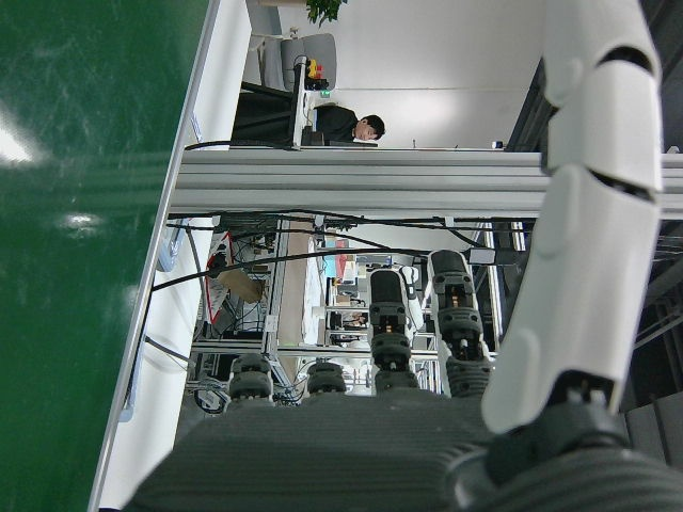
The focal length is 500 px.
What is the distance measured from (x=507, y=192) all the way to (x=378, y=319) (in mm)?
299

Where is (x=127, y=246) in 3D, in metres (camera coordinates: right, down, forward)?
(-0.116, -0.007, 0.267)

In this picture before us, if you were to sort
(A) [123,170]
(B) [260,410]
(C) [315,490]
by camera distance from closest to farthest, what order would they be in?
(C) [315,490], (B) [260,410], (A) [123,170]

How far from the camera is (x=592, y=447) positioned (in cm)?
6.9

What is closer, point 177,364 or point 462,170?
point 462,170

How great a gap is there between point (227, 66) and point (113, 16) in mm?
1227

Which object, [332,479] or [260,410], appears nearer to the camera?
[332,479]

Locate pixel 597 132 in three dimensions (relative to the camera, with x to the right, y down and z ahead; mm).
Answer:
(40, -20, 79)

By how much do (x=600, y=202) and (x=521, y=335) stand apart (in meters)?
0.024

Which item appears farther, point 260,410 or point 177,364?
point 177,364

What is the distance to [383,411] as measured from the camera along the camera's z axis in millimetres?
95

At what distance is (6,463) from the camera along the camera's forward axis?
175 millimetres

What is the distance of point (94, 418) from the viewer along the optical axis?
0.236 m

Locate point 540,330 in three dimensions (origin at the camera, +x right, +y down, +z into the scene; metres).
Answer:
(0.030, 0.011, 0.076)

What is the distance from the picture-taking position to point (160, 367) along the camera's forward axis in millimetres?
980

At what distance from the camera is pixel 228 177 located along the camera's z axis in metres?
0.486

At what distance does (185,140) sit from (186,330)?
82.5 centimetres

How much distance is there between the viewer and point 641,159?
2.97 inches

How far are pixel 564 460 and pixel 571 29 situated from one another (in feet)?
0.242

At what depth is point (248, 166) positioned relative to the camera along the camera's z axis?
49.0 cm

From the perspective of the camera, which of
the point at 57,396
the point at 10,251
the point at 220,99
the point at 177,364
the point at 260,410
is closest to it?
the point at 260,410

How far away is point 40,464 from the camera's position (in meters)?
0.194

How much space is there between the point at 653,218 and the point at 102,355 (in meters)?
0.242
